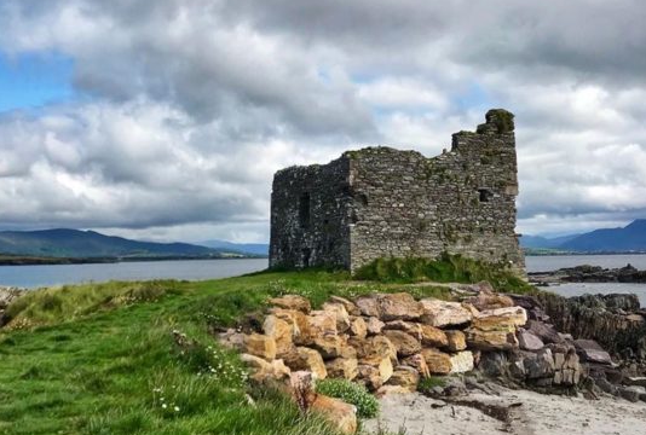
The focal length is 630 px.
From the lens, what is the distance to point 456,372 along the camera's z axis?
23.2m

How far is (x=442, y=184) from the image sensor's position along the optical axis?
31760mm

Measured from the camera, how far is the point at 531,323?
2720 cm

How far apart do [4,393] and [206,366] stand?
3633 mm

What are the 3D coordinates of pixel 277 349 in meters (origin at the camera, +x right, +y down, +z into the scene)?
(-1.28, 3.73, 17.47)

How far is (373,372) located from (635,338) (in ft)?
72.0

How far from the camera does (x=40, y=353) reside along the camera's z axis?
1477 centimetres

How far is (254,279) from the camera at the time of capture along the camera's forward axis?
2983cm

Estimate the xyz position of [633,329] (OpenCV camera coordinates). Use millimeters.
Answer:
(17330, 6294, 36093)

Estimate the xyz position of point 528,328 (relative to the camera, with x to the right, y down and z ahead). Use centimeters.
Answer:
(858, 467, 2679)

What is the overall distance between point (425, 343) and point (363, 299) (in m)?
2.82

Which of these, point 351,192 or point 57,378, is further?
point 351,192

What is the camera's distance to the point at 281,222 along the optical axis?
35.6 metres

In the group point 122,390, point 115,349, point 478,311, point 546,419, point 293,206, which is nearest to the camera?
point 122,390

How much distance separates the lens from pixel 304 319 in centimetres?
2024

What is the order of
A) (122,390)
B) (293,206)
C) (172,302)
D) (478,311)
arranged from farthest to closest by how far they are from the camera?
(293,206) > (478,311) > (172,302) > (122,390)

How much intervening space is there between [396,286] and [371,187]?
559cm

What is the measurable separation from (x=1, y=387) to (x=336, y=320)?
39.9ft

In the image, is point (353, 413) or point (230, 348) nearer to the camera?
point (353, 413)

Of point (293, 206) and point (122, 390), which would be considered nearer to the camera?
point (122, 390)

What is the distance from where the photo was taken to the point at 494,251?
3254 centimetres

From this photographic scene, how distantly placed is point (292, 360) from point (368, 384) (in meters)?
3.42

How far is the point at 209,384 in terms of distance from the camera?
10.4 metres
